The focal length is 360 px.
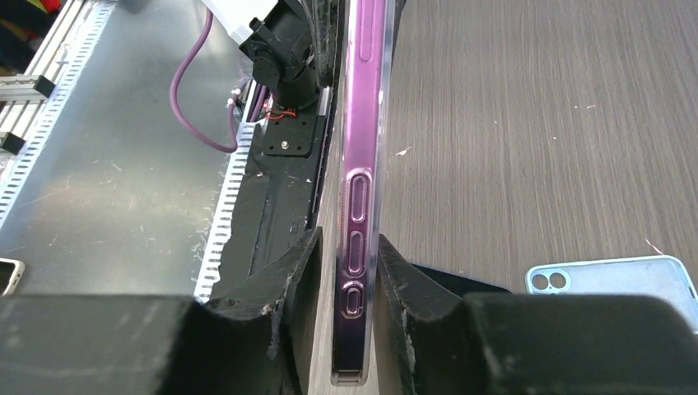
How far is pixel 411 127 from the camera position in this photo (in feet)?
1.574

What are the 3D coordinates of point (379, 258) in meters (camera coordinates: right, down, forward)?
(0.008, 0.018, 0.107)

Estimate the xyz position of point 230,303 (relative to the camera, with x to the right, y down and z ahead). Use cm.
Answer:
(-2.5, 2.2, 7.3)

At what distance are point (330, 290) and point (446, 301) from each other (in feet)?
1.129

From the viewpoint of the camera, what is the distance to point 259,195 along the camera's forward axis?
0.471 meters

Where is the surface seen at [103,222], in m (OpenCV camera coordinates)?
(-0.346, 0.034, 0.493)

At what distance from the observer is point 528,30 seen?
512 millimetres

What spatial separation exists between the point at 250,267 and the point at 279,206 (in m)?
0.084

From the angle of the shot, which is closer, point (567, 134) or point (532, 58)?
point (567, 134)

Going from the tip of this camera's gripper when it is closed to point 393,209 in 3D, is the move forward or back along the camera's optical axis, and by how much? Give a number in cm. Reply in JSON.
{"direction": "forward", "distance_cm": 28.8}

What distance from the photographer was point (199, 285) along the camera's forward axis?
1.427 feet

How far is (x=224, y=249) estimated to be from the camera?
448 millimetres

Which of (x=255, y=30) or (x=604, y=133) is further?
(x=604, y=133)

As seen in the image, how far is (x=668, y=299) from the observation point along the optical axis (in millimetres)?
350

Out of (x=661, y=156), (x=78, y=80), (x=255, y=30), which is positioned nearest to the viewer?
(x=255, y=30)

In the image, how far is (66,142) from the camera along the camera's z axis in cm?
56.7

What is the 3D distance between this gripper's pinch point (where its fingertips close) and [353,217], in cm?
5.9

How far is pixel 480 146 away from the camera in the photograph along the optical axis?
452 mm

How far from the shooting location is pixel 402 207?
0.436 metres

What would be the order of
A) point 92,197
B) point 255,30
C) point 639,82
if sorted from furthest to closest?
point 92,197 → point 639,82 → point 255,30

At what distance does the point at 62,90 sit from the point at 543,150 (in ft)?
2.557

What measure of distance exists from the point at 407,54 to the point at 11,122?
0.676m

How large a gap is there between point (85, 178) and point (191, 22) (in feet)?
1.071

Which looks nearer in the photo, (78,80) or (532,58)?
(532,58)

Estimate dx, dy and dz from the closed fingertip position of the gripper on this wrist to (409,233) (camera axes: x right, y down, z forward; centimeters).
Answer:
(7.2, 2.4, 27.3)

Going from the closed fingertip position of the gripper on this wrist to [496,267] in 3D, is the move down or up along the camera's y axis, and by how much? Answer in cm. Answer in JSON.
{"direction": "down", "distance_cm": 5.9}

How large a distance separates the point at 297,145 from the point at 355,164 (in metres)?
0.413
